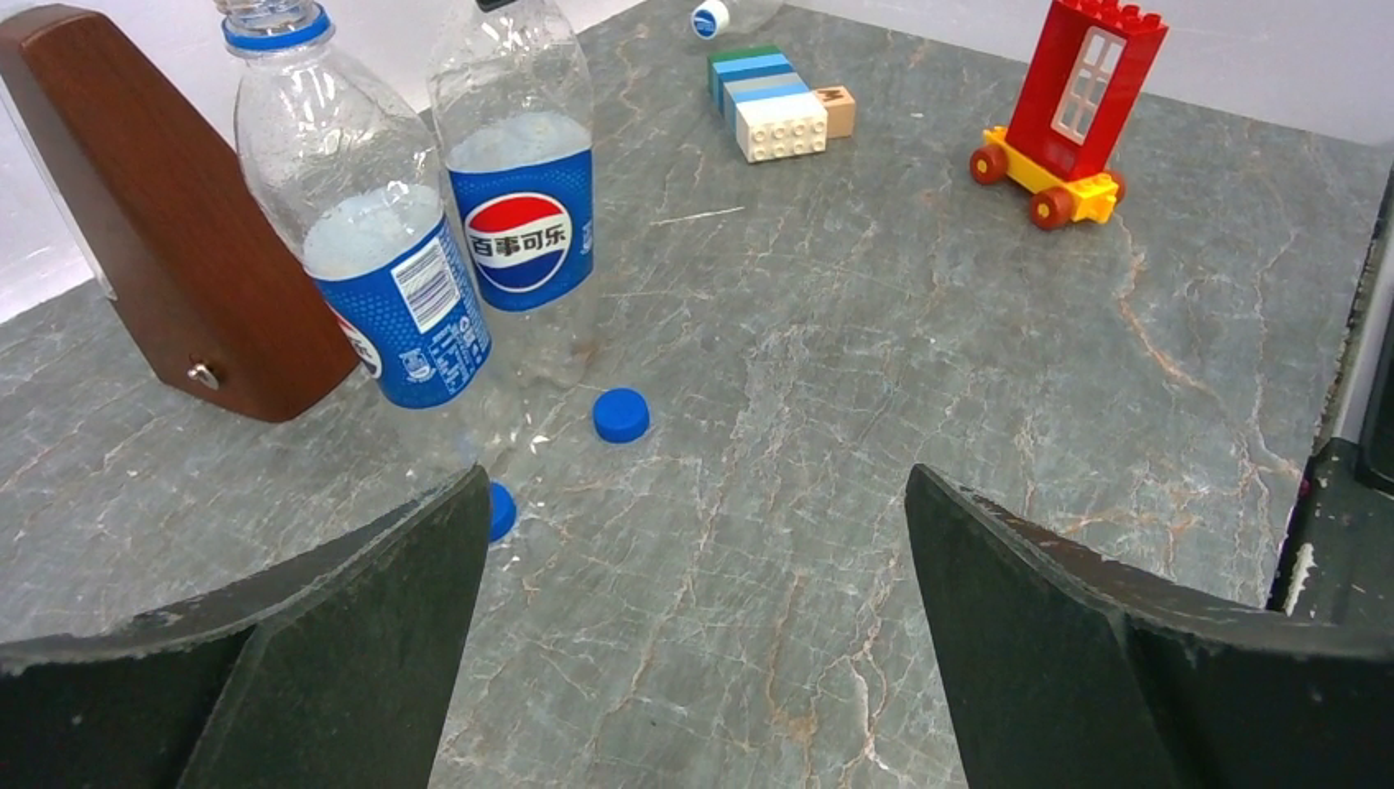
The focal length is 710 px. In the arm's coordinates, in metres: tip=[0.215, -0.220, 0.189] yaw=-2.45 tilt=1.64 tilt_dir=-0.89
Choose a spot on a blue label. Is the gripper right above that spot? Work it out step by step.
Blue label: pixel (525, 204)
Going straight down, the gripper lands at: (732, 753)
Offset right in the picture ≈ -0.081 m
Offset up in the picture ≈ 0.193 m
Picture right, in the arm's axes = (cos(yaw), sin(yaw)) = (cos(-2.45), sin(-2.45)) = (-0.770, -0.638)
Picture up, in the arm's axes = (-sin(yaw), cos(yaw)) = (0.638, -0.770)
Move = offset right × picture right + offset up × picture up = -0.081 × (-0.770, -0.638) + 0.193 × (0.638, -0.770) = (0.186, -0.097) m
Goal = tip + move = (0.215, -0.220) + (0.186, -0.097) = (0.401, -0.317) m
Distance to move = √(0.186² + (-0.097)²) = 0.210 m
Lined up (within 0.02 m)? 0.210 ≥ 0.02, so no
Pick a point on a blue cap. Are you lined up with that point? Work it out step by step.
Blue cap: pixel (622, 410)
Going straight down, the gripper lands at: (732, 753)
Offset right in the picture ≈ -0.053 m
Offset up in the picture ≈ 0.170 m
Picture right, in the arm's axes = (cos(yaw), sin(yaw)) = (cos(-2.45), sin(-2.45)) = (-0.770, -0.638)
Picture up, in the arm's axes = (-sin(yaw), cos(yaw)) = (0.638, -0.770)
Move = offset right × picture right + offset up × picture up = -0.053 × (-0.770, -0.638) + 0.170 × (0.638, -0.770) = (0.149, -0.097) m
Goal = tip + move = (0.215, -0.220) + (0.149, -0.097) = (0.364, -0.317) m
Distance to move = √(0.149² + (-0.097)²) = 0.178 m
Lined up (within 0.02 m)? 0.178 ≥ 0.02, so no
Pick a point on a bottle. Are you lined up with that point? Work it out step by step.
Bottle: pixel (336, 147)
Going straight down, the gripper lands at: (732, 753)
Offset right in the picture ≈ -0.121 m
Offset up in the picture ≈ 0.135 m
Picture right, in the arm's axes = (cos(yaw), sin(yaw)) = (cos(-2.45), sin(-2.45)) = (-0.770, -0.638)
Picture up, in the arm's axes = (-sin(yaw), cos(yaw)) = (0.638, -0.770)
Move = offset right × picture right + offset up × picture up = -0.121 × (-0.770, -0.638) + 0.135 × (0.638, -0.770) = (0.179, -0.027) m
Goal = tip + move = (0.215, -0.220) + (0.179, -0.027) = (0.394, -0.247) m
Distance to move = √(0.179² + (-0.027)²) = 0.181 m
Lined up (within 0.02 m)? 0.181 ≥ 0.02, so no
